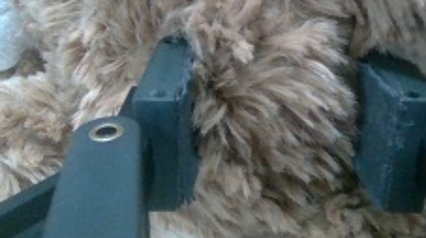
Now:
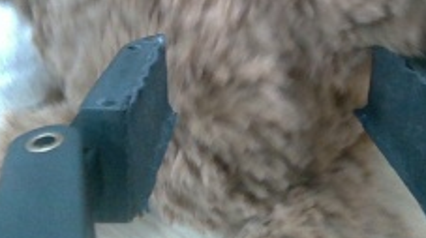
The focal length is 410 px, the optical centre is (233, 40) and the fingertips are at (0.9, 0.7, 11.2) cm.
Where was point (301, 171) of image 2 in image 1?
[350, 171]
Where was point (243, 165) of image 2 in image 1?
[274, 163]
